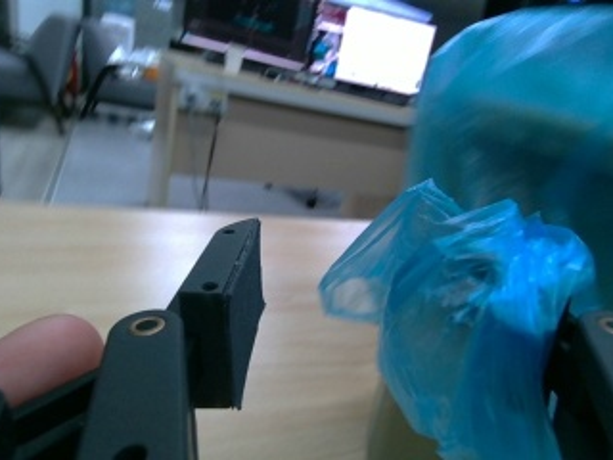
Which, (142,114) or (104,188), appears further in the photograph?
(142,114)

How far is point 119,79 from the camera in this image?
3.366 meters

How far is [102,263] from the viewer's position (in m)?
0.364

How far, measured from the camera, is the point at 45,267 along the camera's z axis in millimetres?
340

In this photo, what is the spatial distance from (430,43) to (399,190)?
0.767 meters

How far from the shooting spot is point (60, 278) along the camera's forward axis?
33.1 cm

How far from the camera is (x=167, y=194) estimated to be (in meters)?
1.706

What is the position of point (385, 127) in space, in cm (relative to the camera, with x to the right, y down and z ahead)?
(37.0, -47.4, 191.2)

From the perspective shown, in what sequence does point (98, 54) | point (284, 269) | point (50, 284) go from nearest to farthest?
point (50, 284)
point (284, 269)
point (98, 54)

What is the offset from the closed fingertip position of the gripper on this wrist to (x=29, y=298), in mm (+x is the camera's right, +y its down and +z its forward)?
(-212, 41, 189)

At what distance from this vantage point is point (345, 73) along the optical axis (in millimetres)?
2151

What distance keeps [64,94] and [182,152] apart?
256.5 centimetres

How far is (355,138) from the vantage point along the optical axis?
1.871 m

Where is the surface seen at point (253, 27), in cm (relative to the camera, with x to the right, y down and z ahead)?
(-23.8, -92.4, 190.1)

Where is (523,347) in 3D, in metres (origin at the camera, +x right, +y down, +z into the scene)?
(0.040, 0.021, 0.074)

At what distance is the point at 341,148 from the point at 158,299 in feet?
5.292

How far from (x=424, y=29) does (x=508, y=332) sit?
2.299 metres

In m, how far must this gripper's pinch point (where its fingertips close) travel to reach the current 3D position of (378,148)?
1.906

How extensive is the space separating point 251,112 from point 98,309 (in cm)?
141.0

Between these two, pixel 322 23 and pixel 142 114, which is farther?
pixel 142 114

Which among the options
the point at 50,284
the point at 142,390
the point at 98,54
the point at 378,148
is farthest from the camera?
the point at 98,54

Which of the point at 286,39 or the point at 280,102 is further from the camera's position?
the point at 286,39

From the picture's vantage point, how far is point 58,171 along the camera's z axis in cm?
222.7

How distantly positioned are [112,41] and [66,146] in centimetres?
125.8

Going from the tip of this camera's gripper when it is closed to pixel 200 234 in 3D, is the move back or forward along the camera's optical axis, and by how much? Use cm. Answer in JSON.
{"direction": "forward", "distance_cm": 34.2}

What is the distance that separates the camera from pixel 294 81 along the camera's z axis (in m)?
1.797

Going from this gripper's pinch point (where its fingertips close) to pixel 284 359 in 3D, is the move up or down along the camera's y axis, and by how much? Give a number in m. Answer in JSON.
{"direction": "down", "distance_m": 0.086}
